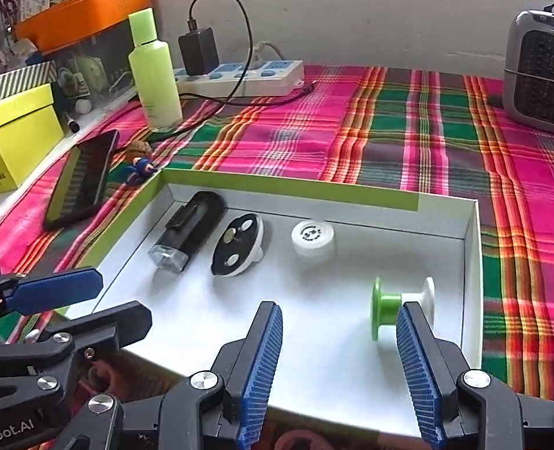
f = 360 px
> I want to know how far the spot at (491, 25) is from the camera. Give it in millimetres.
418 millimeters
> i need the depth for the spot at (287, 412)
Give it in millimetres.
129 millimeters
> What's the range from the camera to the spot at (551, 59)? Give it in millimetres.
244 millimeters
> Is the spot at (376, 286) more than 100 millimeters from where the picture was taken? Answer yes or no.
yes
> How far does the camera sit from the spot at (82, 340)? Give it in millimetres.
121 millimeters
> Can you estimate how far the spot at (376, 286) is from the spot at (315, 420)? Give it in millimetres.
78 millimeters
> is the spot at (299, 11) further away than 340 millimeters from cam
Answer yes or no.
yes
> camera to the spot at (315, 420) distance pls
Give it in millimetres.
125 millimeters
